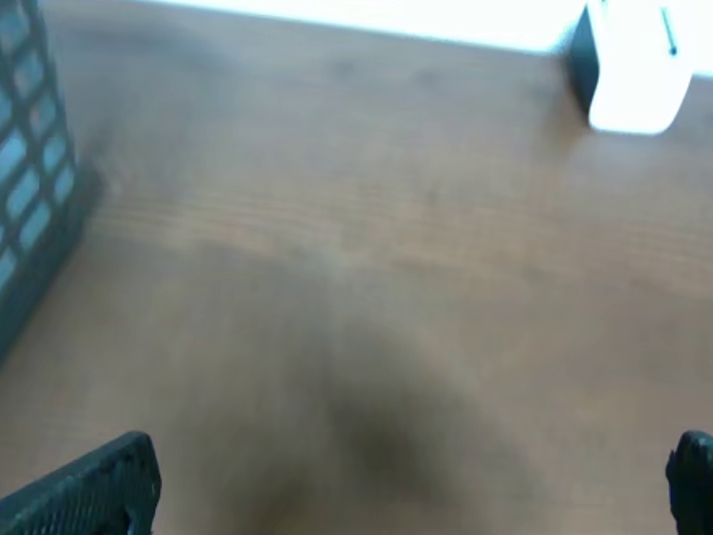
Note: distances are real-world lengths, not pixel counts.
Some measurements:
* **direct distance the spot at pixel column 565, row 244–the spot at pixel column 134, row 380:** 299 mm.
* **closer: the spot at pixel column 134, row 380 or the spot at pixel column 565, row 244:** The spot at pixel column 134, row 380.
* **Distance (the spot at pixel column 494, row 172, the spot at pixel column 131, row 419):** 318 mm.
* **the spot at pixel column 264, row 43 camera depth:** 545 mm.
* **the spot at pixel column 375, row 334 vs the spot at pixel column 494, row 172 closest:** The spot at pixel column 375, row 334.
